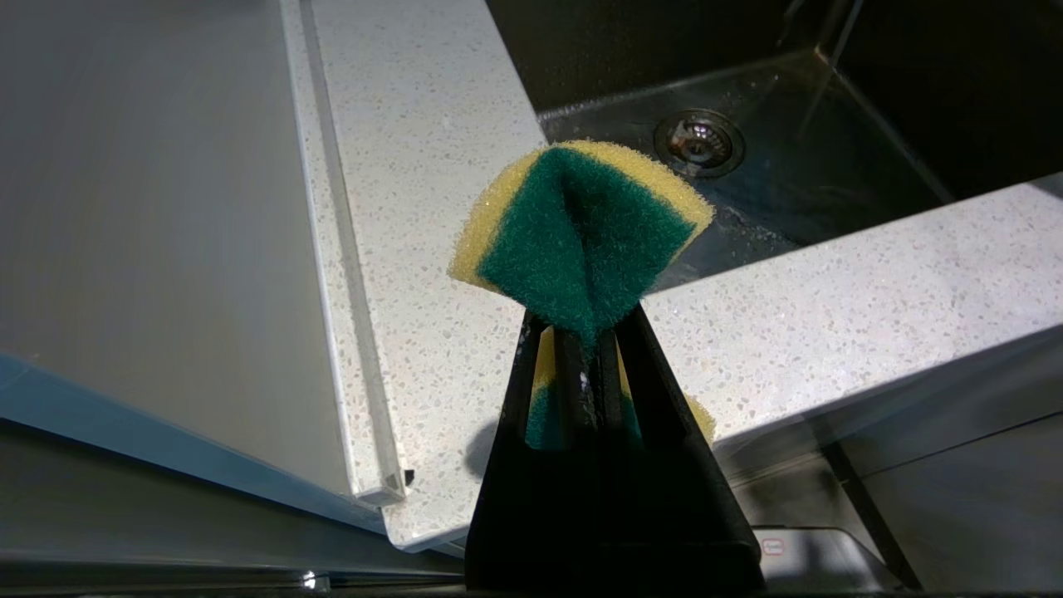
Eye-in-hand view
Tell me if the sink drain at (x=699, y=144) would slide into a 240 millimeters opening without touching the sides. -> Yep.
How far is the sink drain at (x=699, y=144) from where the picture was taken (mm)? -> Roughly 709 millimeters.
